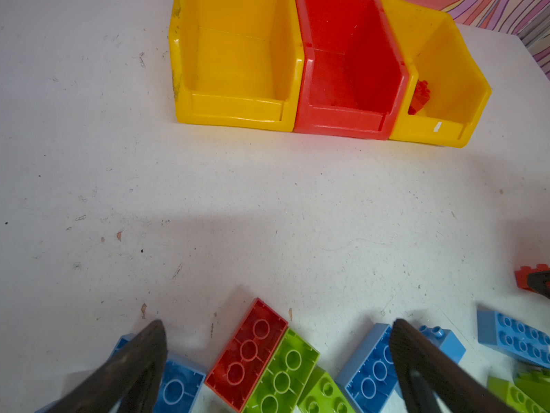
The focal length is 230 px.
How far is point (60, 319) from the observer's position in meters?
0.18

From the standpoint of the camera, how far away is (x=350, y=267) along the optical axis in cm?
24.0

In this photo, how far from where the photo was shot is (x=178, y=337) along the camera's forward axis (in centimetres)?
18.9

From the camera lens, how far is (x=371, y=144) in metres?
0.31

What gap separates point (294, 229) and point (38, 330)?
21.4cm

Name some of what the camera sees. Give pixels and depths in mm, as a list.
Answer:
- upside-down red lego (248, 352): 181 mm

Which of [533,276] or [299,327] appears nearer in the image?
[299,327]

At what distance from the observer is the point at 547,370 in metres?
0.23

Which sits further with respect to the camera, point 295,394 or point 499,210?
point 499,210

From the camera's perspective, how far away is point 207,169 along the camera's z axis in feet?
0.80

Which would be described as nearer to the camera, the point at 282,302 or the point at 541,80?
the point at 282,302

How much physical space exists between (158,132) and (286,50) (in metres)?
0.16

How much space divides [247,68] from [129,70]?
13.8 centimetres

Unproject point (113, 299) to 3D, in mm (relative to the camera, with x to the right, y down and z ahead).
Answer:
(-129, 69, 188)

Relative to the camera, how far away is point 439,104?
12.85 inches

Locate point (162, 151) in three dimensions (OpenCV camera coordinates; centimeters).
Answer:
(-11.6, -5.3, 24.0)

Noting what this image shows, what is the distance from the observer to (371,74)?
11.55 inches

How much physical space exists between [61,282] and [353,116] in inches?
12.09
